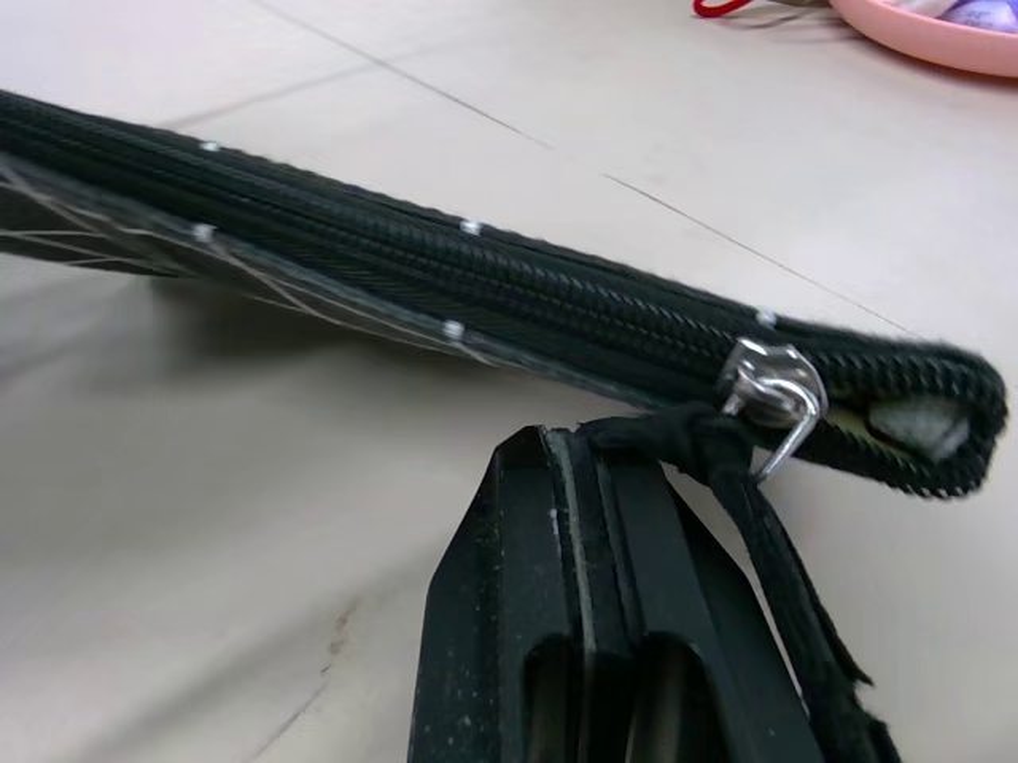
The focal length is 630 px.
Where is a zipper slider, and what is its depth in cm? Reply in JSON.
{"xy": [772, 390], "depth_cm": 7.7}
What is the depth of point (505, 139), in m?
0.282
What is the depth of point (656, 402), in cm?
8.5
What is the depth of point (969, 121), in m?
0.289
